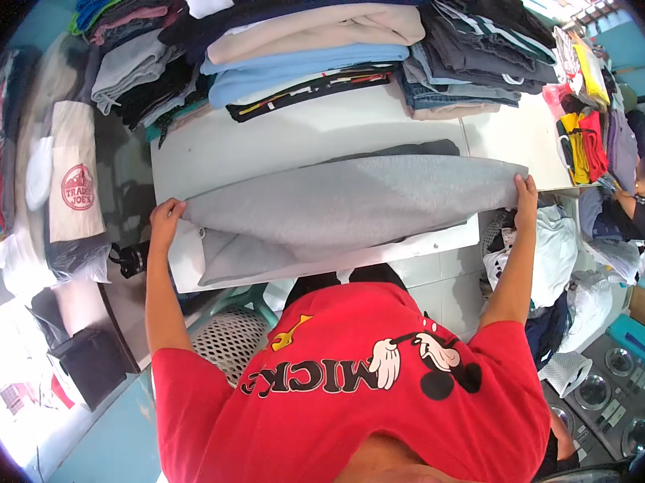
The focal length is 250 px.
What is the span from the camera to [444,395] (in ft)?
0.62

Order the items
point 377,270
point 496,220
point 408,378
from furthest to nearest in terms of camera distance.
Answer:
1. point 496,220
2. point 377,270
3. point 408,378

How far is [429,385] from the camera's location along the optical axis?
0.679 ft

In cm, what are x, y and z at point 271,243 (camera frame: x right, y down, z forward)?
(-9.6, 0.3, 46.3)

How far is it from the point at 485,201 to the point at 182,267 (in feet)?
2.37

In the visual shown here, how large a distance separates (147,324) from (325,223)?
0.36 meters

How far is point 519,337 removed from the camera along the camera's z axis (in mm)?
243

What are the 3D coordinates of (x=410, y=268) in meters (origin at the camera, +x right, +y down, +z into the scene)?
(0.464, 0.141, 1.241)

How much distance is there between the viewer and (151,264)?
0.36 metres

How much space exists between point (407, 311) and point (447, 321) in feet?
3.81

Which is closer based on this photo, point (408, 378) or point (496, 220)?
point (408, 378)

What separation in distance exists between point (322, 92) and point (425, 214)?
1.098ft

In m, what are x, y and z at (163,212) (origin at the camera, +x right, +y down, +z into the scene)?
(-0.309, -0.057, 0.405)

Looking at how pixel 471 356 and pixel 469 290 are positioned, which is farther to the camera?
pixel 469 290

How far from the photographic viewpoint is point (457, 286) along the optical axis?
1.22 metres

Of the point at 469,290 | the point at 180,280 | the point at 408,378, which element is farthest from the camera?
the point at 469,290

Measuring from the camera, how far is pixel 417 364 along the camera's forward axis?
23.5 centimetres

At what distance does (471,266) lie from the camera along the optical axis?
47.03 inches

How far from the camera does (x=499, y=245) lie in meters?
0.89

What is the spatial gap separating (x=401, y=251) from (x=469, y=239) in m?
0.18

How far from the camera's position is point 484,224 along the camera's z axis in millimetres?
1096

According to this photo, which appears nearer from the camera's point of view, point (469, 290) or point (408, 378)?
point (408, 378)

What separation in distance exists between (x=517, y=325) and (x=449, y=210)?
0.852 feet
